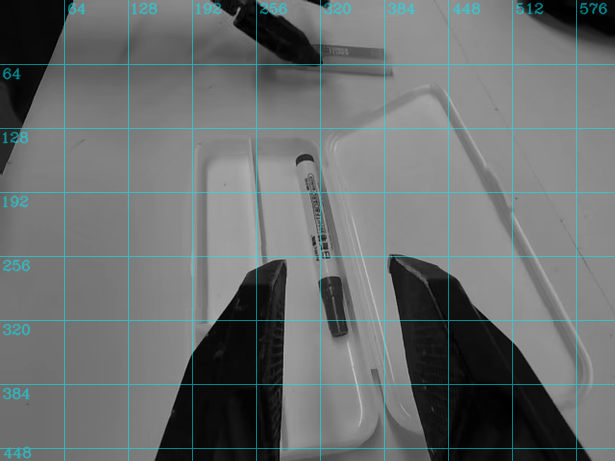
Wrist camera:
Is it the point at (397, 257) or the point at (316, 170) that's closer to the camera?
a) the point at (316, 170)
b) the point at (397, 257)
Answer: b) the point at (397, 257)
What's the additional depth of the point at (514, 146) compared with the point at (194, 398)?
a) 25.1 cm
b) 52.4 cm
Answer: a) 25.1 cm
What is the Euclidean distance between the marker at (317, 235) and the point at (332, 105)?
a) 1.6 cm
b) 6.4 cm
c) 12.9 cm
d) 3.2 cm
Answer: c) 12.9 cm
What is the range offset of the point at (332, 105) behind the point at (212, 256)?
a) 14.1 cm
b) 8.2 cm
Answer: b) 8.2 cm
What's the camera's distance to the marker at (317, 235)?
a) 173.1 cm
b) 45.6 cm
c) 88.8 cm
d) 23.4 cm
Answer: d) 23.4 cm
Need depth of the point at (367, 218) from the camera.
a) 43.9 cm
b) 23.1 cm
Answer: b) 23.1 cm
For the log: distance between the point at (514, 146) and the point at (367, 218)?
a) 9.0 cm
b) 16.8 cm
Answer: b) 16.8 cm
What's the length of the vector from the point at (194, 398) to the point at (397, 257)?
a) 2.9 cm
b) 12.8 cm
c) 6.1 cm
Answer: c) 6.1 cm
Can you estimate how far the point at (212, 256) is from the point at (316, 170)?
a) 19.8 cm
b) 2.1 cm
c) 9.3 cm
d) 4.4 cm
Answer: c) 9.3 cm
